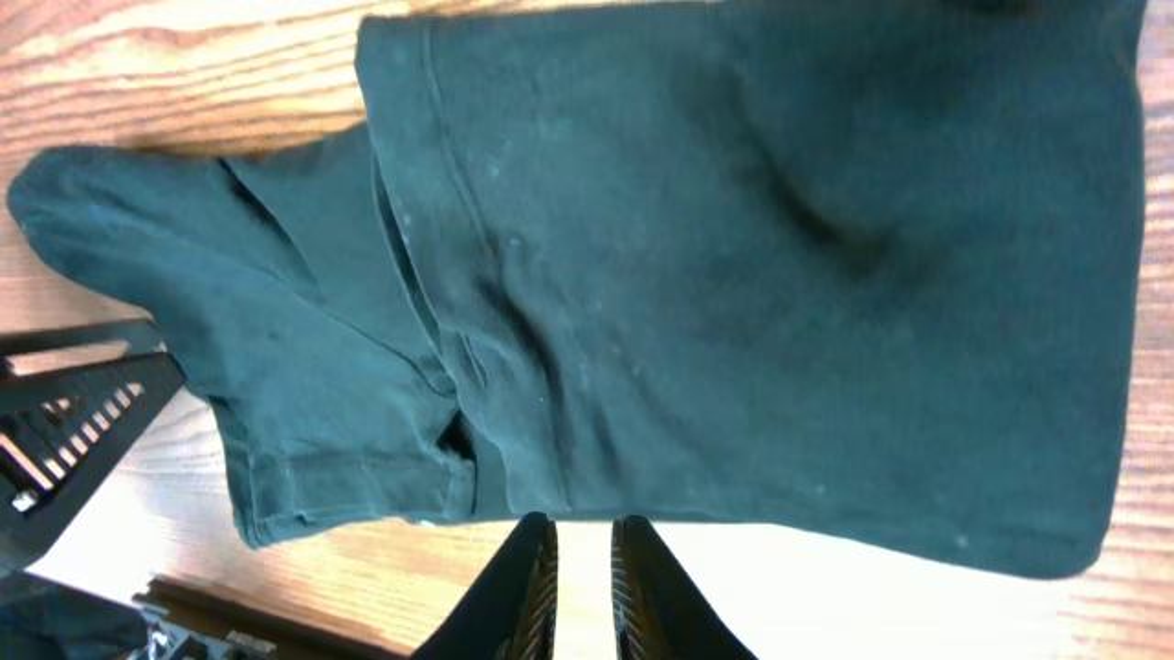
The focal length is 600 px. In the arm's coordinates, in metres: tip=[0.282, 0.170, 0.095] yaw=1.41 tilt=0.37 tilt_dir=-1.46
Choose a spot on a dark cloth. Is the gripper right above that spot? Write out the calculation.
Dark cloth: at (694, 272)
Going straight down, the gripper lands at: (688, 314)
Gap right in the picture ≈ 0.000 m
Gap up in the picture ≈ 0.011 m
Picture right, in the arm's axes = (cos(yaw), sin(yaw)) = (cos(1.41), sin(1.41)) = (0.160, 0.987)
Picture up, in the arm's axes = (-sin(yaw), cos(yaw)) = (-0.987, 0.160)
Move = gap right · picture right + gap up · picture up = 0.000 · (0.160, 0.987) + 0.011 · (-0.987, 0.160) = (-0.011, 0.002) m
Goal = tip + move = (0.282, 0.170) + (-0.011, 0.002) = (0.271, 0.172) m
Length of the move = √((-0.011)² + 0.002²) = 0.011 m
Lined up (within 0.02 m)? 0.011 < 0.02, so yes
